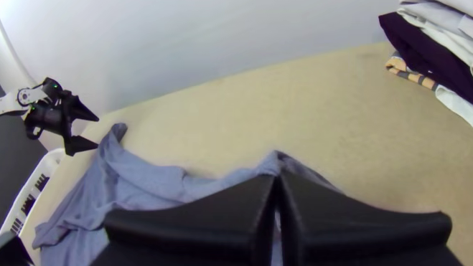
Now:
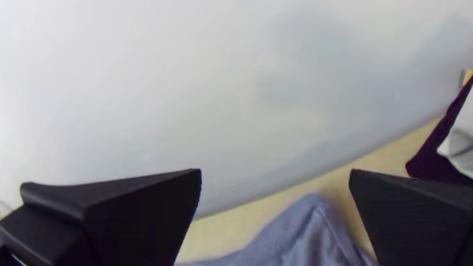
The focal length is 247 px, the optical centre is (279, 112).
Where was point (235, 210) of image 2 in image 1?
[260, 68]
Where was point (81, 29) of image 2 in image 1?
out of view
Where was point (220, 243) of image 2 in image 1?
[242, 84]
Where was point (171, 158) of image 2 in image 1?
[222, 33]
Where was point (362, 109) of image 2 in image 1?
[367, 32]
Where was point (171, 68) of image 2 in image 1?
out of view
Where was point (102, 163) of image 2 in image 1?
[161, 30]
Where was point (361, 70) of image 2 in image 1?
[370, 2]
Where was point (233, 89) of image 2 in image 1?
out of view
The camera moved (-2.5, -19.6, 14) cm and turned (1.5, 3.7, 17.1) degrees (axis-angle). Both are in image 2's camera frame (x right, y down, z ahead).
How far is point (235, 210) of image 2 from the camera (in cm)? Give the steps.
Same point in image 1: (260, 68)
Lens distortion: too large to triangulate
Depth: about 33.3 cm
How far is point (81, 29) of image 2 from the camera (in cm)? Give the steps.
Same point in image 1: out of view, so can't triangulate
Depth: about 22.7 cm
